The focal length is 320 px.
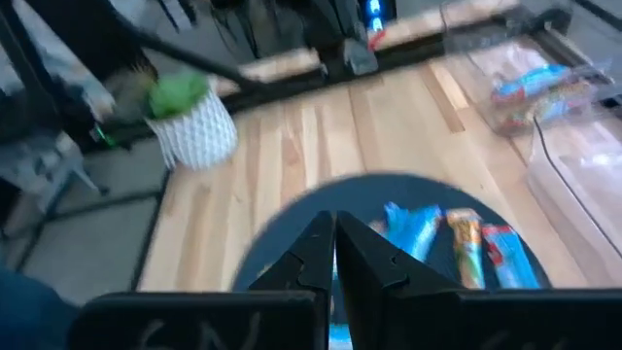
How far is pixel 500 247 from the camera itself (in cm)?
35.0

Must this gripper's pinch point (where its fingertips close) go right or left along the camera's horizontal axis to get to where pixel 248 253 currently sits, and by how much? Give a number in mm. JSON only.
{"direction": "left", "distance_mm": 98}

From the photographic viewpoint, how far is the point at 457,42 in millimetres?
617

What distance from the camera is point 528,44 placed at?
57.1 cm

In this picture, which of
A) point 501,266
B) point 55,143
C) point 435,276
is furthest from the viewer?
point 55,143

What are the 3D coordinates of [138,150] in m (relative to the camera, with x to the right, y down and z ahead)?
(-1.232, -0.156, 2.282)

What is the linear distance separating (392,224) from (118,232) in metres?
1.850

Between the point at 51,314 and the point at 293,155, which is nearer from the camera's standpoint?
the point at 293,155

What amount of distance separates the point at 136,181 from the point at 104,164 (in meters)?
0.448

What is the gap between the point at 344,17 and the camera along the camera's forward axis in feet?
1.840

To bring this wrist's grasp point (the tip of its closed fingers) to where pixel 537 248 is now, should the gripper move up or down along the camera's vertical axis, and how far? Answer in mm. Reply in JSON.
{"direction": "down", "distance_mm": 69}

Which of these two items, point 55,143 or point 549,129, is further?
point 55,143

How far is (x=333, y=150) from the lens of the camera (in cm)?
54.8

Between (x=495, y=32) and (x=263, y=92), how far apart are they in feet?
1.532

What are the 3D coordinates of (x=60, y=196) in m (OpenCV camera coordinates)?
(-1.730, 0.176, 2.186)

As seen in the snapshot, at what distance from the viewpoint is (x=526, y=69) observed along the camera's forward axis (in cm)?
53.4

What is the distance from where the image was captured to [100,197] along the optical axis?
80.66 inches

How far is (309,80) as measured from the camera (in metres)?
0.674

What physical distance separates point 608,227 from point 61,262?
2.286 m

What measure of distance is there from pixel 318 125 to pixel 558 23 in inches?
18.33

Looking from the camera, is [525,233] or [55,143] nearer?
[525,233]

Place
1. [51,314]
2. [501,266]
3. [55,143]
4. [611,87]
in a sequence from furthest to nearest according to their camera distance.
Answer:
[55,143]
[51,314]
[611,87]
[501,266]

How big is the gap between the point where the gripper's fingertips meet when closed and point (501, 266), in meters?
0.317

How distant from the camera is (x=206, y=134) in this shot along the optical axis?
1.838 feet

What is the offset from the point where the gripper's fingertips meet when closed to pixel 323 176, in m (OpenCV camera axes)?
(0.013, -0.011, 0.407)

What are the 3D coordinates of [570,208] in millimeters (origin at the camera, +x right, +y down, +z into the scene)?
(313, 44, 374)

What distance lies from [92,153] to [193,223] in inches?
16.68
